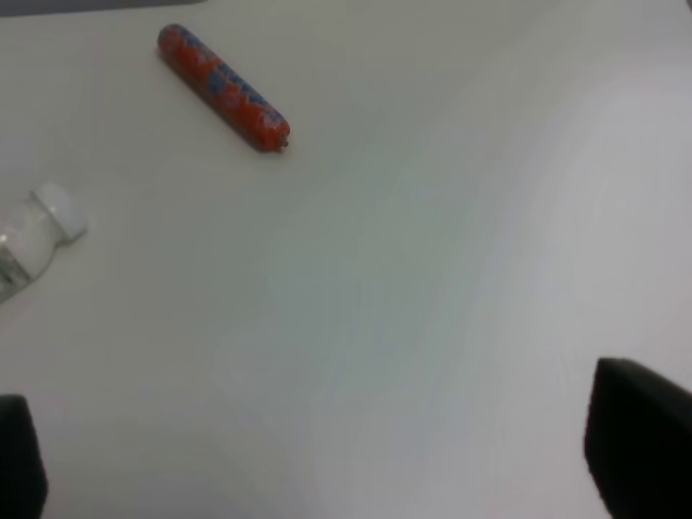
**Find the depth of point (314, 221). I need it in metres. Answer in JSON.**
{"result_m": 0.467}

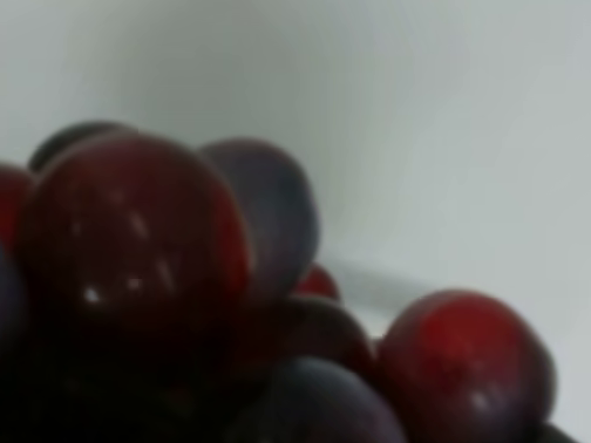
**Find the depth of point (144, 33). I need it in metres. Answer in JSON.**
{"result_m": 0.395}

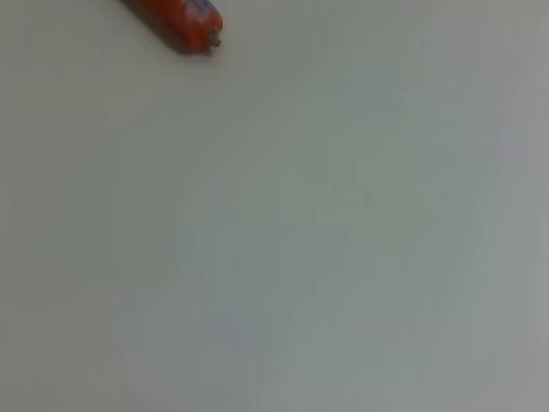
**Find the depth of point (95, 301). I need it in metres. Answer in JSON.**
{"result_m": 0.424}

